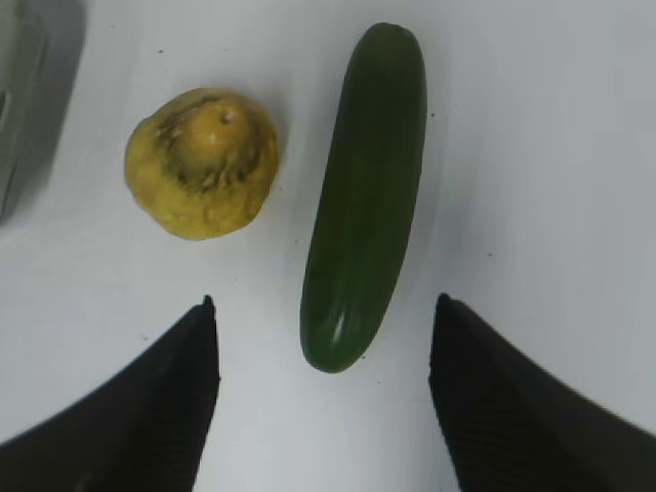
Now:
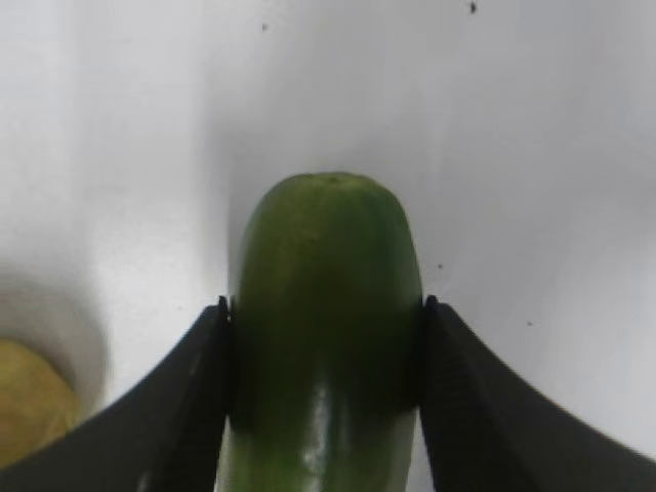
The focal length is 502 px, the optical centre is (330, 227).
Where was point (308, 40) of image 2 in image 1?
out of view
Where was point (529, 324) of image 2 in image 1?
[502, 138]
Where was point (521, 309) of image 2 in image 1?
[498, 128]
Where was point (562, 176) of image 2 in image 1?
[509, 62]
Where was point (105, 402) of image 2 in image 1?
[279, 176]
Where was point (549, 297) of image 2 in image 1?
[511, 123]
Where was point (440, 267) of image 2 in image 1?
[457, 104]
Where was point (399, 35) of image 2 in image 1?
out of view
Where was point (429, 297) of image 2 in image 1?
on the gripper
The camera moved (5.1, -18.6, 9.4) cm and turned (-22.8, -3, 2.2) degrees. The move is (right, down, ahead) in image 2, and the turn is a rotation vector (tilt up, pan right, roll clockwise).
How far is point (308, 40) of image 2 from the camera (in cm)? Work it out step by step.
Match in image 1: out of view, so can't triangulate
Estimated depth ≈ 11.5 cm
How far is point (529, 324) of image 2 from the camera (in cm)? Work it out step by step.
Match in image 1: (502, 138)
Lens distortion: small
Corrected for the turn = (502, 138) rotated by (22.8, 3, -2.2) degrees = (557, -111)
Parallax in y = -111 − 324 = -435 px
Pixels from centre = -111 − 227 = -338 px
Depth = (focal length × move down − pixels from centre × move ahead) ÷ parallax = (502 × (-18.6) − (-338) × 9.4) ÷ (-435) = (-9337.2 − (-3177.2)) ÷ (-435) = -6160 ÷ (-435) = 14.2 cm
